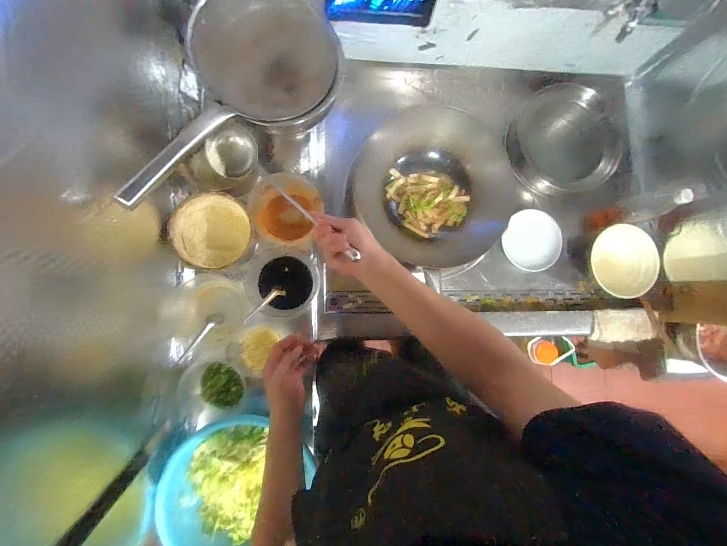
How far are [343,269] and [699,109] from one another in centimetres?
105.0

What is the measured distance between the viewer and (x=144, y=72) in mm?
612

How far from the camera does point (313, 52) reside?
70.4 cm

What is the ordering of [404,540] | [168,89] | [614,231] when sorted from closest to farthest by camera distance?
[404,540]
[168,89]
[614,231]

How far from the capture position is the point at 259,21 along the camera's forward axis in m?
0.656

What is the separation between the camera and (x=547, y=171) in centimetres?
103.7

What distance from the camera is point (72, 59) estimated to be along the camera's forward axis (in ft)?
1.457

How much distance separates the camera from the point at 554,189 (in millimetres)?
953

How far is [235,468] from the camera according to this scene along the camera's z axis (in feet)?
2.278

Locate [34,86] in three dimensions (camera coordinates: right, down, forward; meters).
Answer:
(-0.409, -0.232, 0.385)

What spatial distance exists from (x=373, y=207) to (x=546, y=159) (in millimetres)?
616

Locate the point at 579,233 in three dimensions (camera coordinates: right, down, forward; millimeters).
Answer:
(704, -130, 1009)

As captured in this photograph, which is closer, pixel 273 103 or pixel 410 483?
pixel 410 483

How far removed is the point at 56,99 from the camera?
1.360ft

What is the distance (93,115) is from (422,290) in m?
0.581

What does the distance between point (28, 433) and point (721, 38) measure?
1.557m

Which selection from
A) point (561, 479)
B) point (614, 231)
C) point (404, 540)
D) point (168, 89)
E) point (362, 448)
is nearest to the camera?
point (561, 479)

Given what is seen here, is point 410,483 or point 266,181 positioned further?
point 266,181

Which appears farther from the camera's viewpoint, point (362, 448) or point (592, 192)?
point (592, 192)

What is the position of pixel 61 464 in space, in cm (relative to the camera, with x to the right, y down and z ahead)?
(-43.7, 27.7, 44.9)

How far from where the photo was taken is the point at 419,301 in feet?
1.611

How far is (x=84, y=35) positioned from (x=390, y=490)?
81.9cm

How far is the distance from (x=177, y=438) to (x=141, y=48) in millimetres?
814
